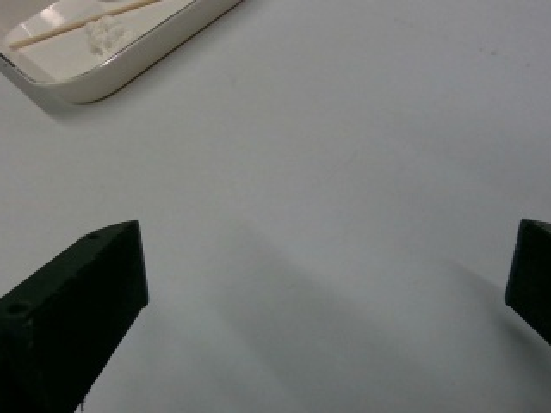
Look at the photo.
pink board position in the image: not found
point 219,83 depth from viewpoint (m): 0.183
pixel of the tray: 90,81
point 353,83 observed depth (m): 0.163
